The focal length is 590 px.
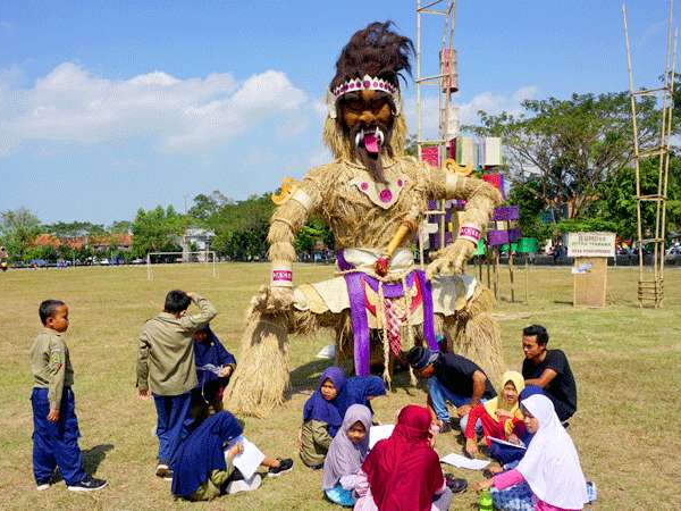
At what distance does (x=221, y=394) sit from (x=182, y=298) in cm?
118

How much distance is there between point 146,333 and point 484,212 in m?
3.62

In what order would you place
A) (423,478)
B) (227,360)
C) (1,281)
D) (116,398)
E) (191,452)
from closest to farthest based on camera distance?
1. (423,478)
2. (191,452)
3. (227,360)
4. (116,398)
5. (1,281)

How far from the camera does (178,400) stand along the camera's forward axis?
180 inches

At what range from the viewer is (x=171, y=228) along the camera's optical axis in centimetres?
7705

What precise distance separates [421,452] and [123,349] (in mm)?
7632

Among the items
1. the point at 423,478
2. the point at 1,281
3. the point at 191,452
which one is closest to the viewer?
the point at 423,478

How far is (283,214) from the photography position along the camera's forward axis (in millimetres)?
5907

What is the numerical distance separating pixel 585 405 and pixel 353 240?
113 inches

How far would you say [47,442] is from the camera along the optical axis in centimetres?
423

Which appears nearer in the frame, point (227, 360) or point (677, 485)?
point (677, 485)

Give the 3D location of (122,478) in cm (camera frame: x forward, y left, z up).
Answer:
(445, 168, -172)

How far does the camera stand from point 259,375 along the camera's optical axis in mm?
5813

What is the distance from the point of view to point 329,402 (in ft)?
15.4

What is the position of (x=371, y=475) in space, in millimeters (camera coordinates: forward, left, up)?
(3503, -184, -1305)

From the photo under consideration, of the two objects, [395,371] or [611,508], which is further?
[395,371]

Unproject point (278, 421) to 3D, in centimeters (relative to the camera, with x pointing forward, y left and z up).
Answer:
(563, 60, -160)

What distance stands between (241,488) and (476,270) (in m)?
20.6

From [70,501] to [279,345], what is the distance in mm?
2377

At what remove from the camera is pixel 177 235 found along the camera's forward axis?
78326 mm

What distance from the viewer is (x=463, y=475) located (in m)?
4.46

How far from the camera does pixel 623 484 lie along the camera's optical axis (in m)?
4.22

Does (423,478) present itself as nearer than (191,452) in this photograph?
Yes
